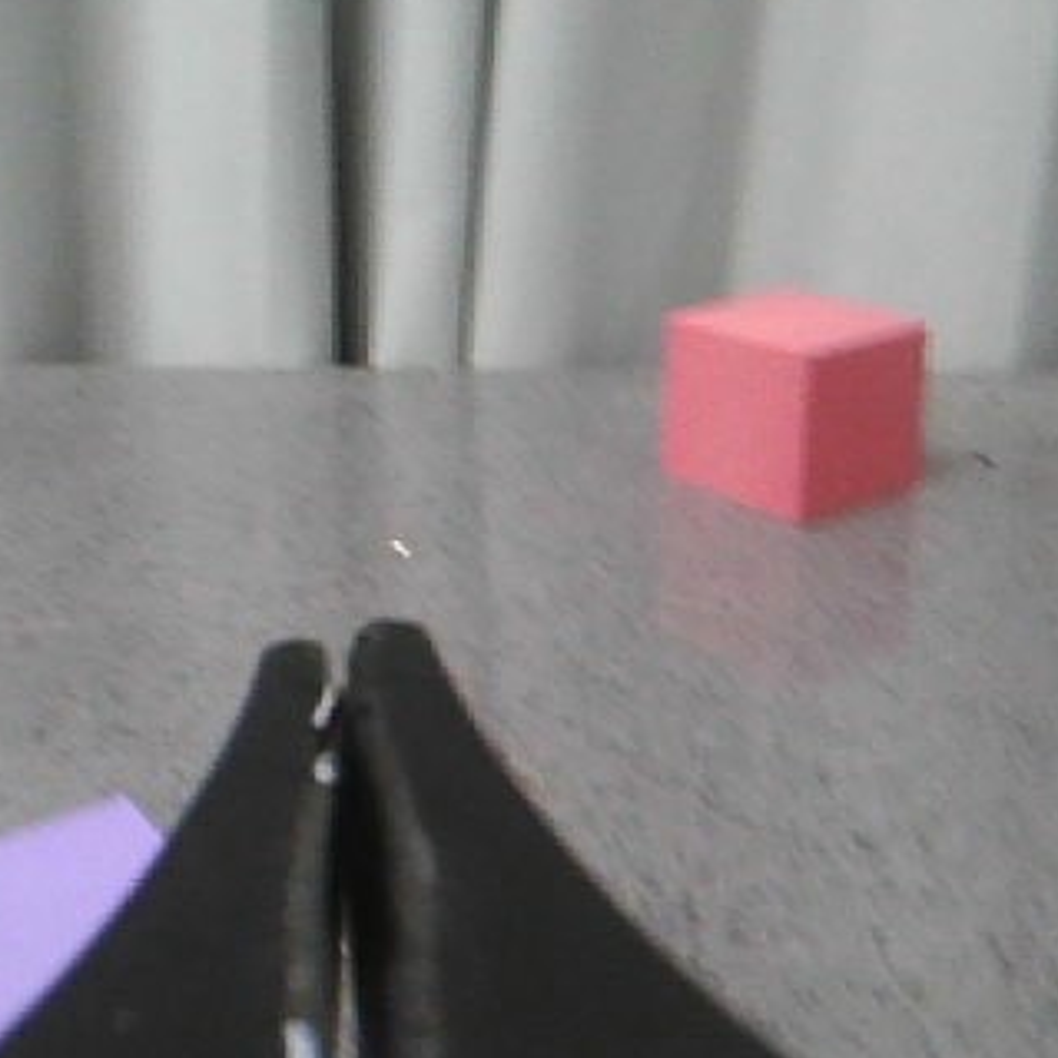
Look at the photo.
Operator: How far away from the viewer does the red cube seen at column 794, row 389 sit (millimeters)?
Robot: Approximately 522 millimeters.
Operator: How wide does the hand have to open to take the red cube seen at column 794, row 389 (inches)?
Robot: Roughly 3.3 inches.
